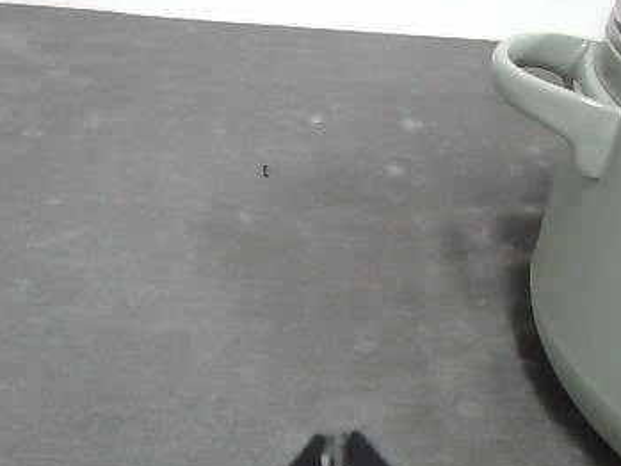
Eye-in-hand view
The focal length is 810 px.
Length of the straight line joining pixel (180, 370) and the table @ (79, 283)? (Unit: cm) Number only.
7.7
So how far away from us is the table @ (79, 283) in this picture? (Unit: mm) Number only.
365
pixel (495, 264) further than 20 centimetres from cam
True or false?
True.
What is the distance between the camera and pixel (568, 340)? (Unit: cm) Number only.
27.6
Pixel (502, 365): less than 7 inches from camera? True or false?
False.
